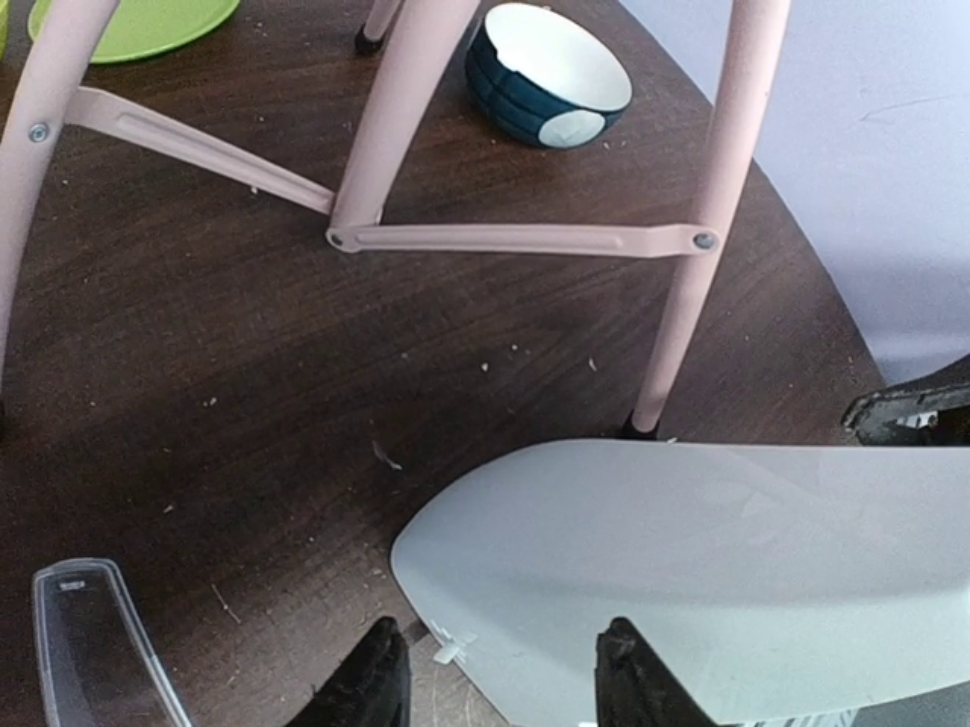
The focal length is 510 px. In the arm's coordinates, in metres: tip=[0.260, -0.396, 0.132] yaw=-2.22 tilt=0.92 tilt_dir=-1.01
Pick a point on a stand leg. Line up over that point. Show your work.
Stand leg: pixel (429, 29)
Where the gripper would land: (380, 612)
Offset right in the image ≈ -0.036 m, after correcting for the viewing angle (in raw pixels, the point is right of the landing spot)
Offset up in the image ≈ 0.142 m
Image right, in the arm's axes = (cos(yaw), sin(yaw)) = (cos(-2.22), sin(-2.22)) = (-0.605, -0.797)
Image up, in the arm's axes = (-sin(yaw), cos(yaw)) = (0.797, -0.605)
Move = offset right * image right + offset up * image up = -0.036 * (-0.605, -0.797) + 0.142 * (0.797, -0.605) = (0.135, -0.057) m
Goal = tip + move = (0.260, -0.396) + (0.135, -0.057) = (0.395, -0.453) m
Length of the move = sqrt(0.135^2 + (-0.057)^2) = 0.147 m
Lined up before moving (within 0.02 m)? 0.147 >= 0.02, so no
